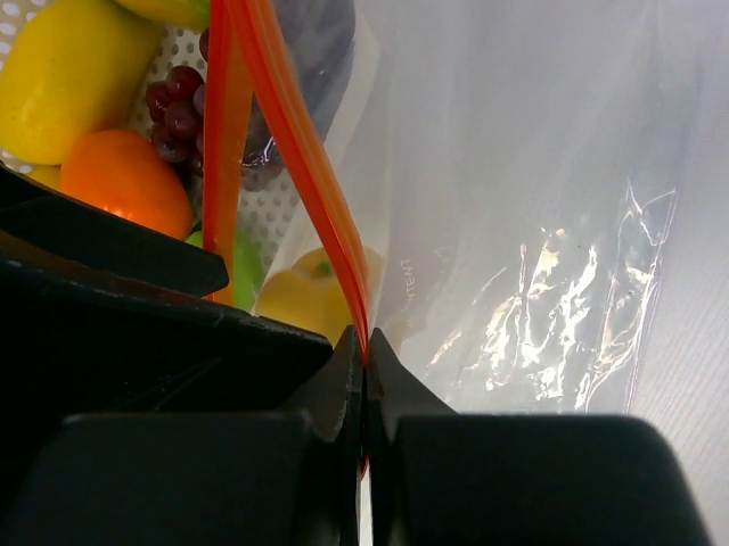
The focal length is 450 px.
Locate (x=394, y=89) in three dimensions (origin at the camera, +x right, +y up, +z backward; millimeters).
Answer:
(15, 112, -263)

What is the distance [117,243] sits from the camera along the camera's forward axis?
0.156 meters

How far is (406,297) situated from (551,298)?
0.088 meters

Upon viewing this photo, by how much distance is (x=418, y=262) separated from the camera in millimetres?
282

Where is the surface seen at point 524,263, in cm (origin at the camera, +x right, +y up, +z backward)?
(9.3, 0.9, -26.8)

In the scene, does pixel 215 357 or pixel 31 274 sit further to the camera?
pixel 215 357

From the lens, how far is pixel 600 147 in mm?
242

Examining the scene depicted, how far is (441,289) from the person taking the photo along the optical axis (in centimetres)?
28.3

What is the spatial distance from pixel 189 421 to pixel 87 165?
0.281 m

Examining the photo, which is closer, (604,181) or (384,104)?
(604,181)

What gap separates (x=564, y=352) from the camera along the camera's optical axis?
27.1cm

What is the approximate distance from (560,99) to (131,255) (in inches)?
8.86

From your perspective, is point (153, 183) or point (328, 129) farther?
point (328, 129)

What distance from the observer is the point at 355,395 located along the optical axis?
9.0cm

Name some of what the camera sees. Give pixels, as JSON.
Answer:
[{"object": "zipper", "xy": [299, 171]}]

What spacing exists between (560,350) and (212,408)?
23.0 centimetres

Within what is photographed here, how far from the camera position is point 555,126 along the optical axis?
0.804 ft

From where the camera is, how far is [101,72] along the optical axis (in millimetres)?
262
